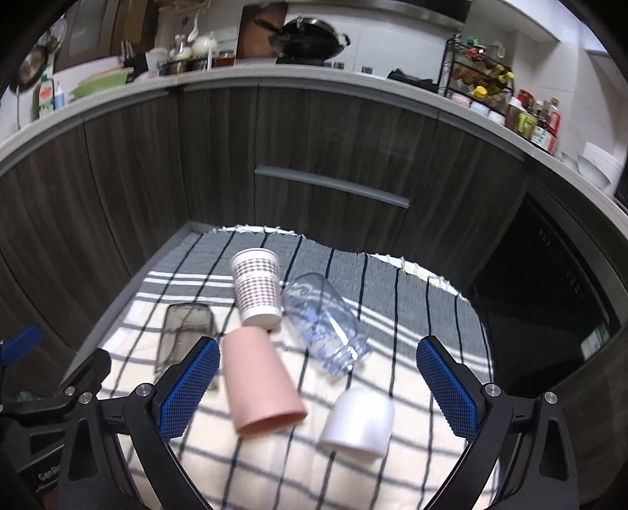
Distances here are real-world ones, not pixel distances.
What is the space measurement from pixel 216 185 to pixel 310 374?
0.936m

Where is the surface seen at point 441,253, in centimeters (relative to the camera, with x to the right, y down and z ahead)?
(51.1, -6.8, 90.6)

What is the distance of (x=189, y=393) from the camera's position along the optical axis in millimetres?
75

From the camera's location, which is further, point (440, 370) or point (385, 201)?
point (385, 201)

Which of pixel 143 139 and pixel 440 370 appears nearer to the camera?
pixel 440 370

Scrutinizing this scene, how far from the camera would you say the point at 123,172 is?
1.939 ft

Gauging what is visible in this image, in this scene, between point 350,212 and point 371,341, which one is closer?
point 371,341

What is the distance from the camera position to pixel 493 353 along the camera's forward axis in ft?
2.086

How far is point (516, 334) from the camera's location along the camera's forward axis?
0.546 m

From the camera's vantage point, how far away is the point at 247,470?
179 millimetres

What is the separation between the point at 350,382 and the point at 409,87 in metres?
0.765

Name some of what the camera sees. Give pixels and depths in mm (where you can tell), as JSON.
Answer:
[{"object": "clear blue-tinted plastic cup", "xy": [326, 322]}, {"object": "pink cup", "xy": [260, 384], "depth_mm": 196}, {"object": "patterned paper cup", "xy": [256, 286], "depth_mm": 294}, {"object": "smoky clear glass", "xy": [185, 334]}, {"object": "white cup", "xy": [360, 420], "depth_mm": 186}]

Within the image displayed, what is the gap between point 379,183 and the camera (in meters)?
0.795

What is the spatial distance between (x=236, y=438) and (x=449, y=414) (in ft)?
0.764

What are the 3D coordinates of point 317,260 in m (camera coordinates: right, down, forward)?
(0.000, -0.016, 0.429)

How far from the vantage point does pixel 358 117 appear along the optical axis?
653 mm

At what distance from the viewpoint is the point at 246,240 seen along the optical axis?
0.444 meters

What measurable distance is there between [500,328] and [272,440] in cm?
80.5
